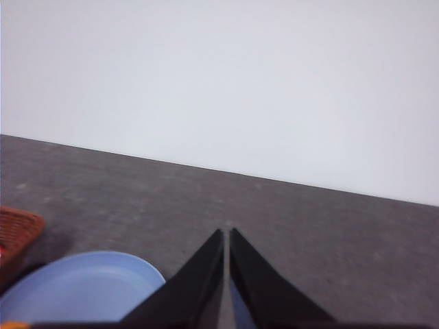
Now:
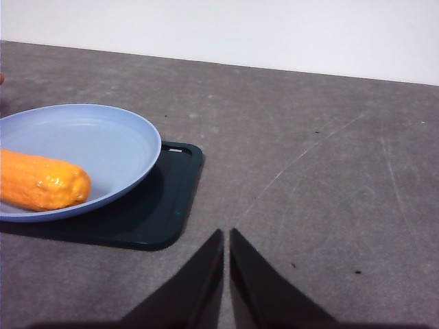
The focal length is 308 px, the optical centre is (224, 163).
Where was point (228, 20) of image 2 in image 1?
[253, 140]
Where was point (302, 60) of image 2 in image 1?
[323, 177]
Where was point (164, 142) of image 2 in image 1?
hidden
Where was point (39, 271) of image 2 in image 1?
out of view
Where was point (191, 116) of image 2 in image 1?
hidden
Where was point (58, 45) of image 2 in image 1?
[100, 150]
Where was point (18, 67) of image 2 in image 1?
[62, 181]
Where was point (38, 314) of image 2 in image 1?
out of view
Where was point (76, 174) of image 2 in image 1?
out of view
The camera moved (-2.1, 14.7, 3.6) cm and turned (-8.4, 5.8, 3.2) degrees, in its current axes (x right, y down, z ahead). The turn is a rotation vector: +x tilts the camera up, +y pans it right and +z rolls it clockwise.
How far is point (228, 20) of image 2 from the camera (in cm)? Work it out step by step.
In image 1: (253, 140)
Lens distortion: small
Without the rotation = (253, 140) rotated by (8.4, -5.8, -3.2) degrees = (219, 93)
Shift in y = 93 − 20 = 73 px
Pixels from centre = 93 − 163 = -70 px
Depth = (focal length × move down − pixels from centre × move ahead) / shift = (308 × 14.7 − (-70) × 3.6) / 73 = (4527.6 − (-252)) / 73 = 4779.6 / 73 = 65.5 cm
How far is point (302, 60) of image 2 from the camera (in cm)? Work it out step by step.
In image 1: (323, 177)
Lens distortion: small
Without the rotation = (323, 177) rotated by (8.4, -5.8, -3.2) degrees = (289, 127)
Shift in y = 127 − 60 = 67 px
Pixels from centre = 127 − 163 = -36 px
Depth = (focal length × move down − pixels from centre × move ahead) / shift = (308 × 14.7 − (-36) × 3.6) / 67 = (4527.6 − (-129.6)) / 67 = 4657.2 / 67 = 69.5 cm
